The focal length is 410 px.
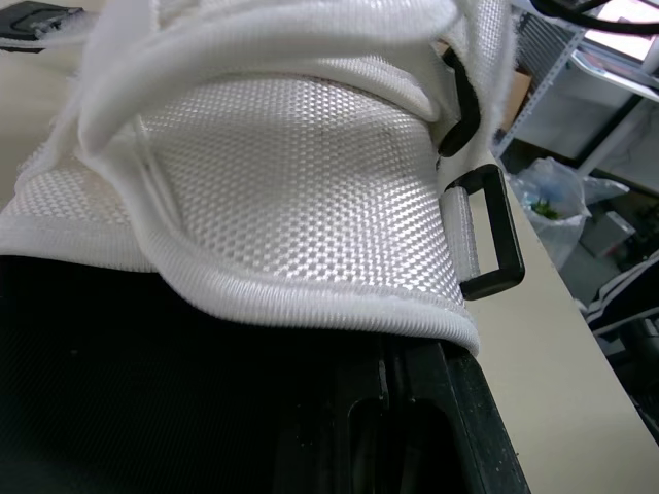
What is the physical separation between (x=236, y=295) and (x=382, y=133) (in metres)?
0.040

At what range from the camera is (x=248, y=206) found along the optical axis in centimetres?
5.9

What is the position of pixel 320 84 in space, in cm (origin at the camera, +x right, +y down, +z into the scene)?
(-0.2, -2.8, 6.9)

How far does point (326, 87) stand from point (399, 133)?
0.63 inches

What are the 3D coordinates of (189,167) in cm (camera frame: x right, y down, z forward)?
(-2.2, -1.2, 6.2)

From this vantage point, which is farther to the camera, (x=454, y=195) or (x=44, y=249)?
(x=454, y=195)

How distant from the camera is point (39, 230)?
64mm

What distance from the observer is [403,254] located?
0.203 feet

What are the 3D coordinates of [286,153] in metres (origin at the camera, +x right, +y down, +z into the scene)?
(-0.007, -0.015, 0.063)

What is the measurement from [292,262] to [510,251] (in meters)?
0.056

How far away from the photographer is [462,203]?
0.099 meters

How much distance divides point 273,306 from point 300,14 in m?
0.040

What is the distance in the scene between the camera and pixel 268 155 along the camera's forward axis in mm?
63

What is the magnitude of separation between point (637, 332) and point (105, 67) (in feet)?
1.765

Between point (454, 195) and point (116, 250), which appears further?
point (454, 195)

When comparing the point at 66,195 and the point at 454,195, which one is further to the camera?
the point at 454,195

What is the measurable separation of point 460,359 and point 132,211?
0.054 meters

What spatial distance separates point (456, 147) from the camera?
9.3 centimetres

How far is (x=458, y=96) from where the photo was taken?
0.085m

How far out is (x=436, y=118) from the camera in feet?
0.286

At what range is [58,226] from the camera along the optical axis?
64mm
